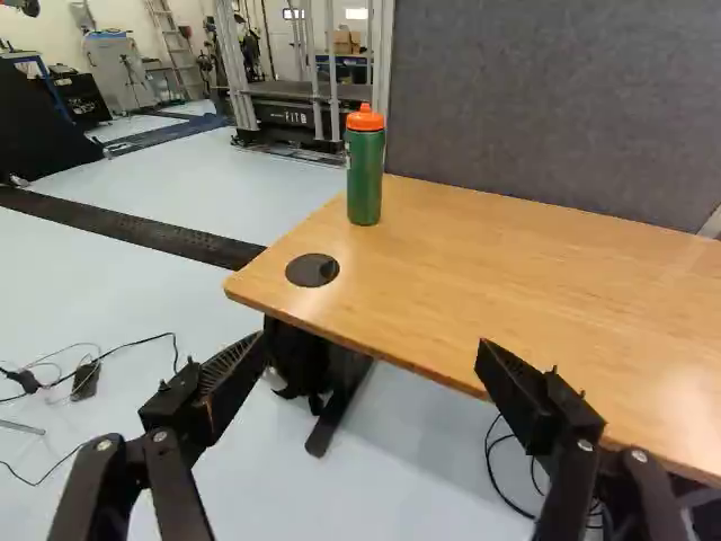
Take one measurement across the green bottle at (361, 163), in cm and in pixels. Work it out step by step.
Physical span ≈ 6.9 cm
Opposite edges: (347, 163), (383, 163)
Span in the image = 383 - 347 = 36 px
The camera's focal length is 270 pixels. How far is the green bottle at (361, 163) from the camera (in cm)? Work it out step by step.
Depth = focal length × physical span / span in the image = 270 × 6.9 / 36 = 51.8 cm
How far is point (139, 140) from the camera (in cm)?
350.2
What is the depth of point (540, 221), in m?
0.637
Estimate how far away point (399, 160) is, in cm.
82.6
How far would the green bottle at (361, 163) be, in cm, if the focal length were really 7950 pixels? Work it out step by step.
Depth = focal length × physical span / span in the image = 7950 × 6.9 / 36 = 1523.8 cm
